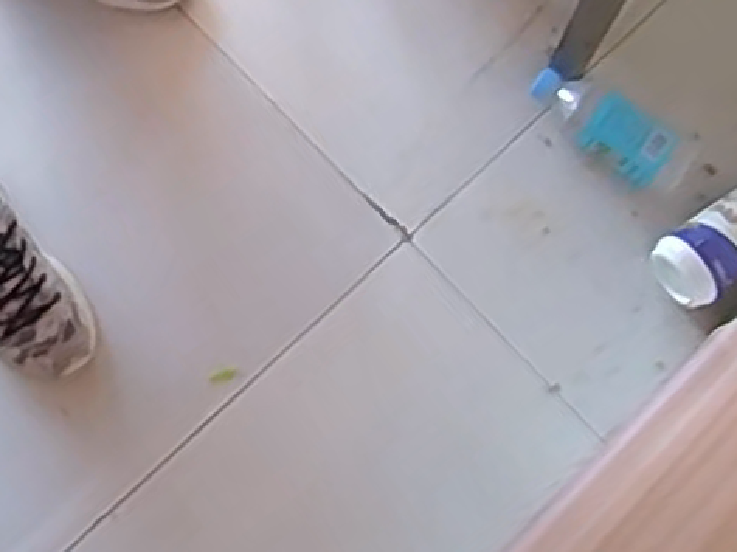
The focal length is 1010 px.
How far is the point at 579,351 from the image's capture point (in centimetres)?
102.9

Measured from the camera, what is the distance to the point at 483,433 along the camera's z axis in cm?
101.4

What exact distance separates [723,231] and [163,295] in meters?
0.57

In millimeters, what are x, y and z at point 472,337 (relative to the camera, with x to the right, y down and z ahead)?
(106, 62, 1034)

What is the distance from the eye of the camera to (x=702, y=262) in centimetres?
96.6

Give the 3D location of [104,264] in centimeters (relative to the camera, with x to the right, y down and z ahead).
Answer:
(-27.3, -1.2, 105.5)

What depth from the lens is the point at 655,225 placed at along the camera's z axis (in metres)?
1.04

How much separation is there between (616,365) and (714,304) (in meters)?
0.12

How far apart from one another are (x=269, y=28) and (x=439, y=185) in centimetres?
29.2

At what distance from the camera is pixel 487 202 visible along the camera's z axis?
1.06m

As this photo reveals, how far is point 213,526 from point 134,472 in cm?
9.5

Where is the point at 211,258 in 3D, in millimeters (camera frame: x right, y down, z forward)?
(-163, -19, 1060)

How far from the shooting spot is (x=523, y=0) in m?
1.10

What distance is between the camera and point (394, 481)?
100.8 centimetres

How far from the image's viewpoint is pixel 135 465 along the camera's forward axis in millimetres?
1015

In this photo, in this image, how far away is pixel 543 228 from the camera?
3.454 feet

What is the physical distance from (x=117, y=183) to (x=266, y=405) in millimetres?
283

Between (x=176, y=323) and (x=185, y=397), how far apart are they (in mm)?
77
